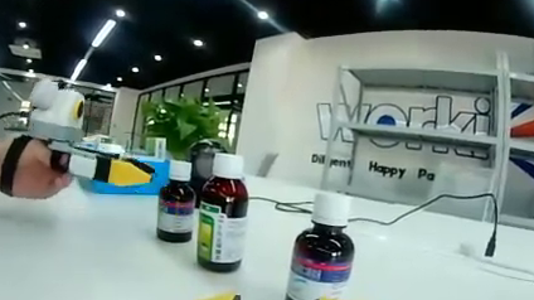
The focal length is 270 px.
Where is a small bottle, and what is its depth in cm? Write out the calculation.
Location: (324, 250)
Opposite edges: (294, 251), (351, 261)
Apparent span = √((351 − 294)² + (261 − 251)²) = 58 px
True span ≈ 4.3 cm
Depth = focal length × true span ÷ apparent span = 270 × 4.3 ÷ 58 = 20.0 cm
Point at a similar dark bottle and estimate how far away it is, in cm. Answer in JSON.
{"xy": [176, 197], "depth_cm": 30.6}
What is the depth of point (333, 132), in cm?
243.9
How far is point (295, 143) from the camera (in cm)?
327.3
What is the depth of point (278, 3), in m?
2.718
